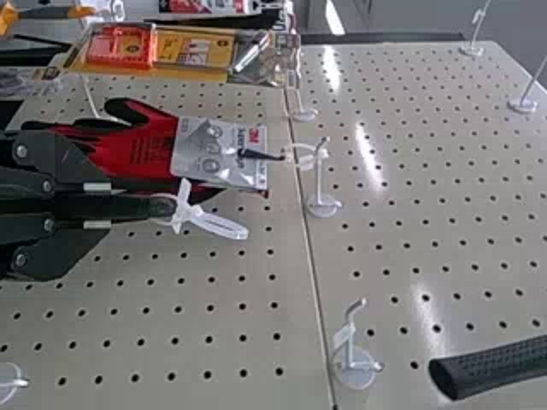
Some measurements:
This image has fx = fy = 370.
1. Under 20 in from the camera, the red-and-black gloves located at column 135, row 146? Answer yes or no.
yes
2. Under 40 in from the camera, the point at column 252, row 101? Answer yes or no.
yes
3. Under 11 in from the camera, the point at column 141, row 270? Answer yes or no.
no
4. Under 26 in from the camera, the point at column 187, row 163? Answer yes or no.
yes
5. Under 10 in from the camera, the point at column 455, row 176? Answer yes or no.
no
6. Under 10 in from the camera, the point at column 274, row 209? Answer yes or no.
no
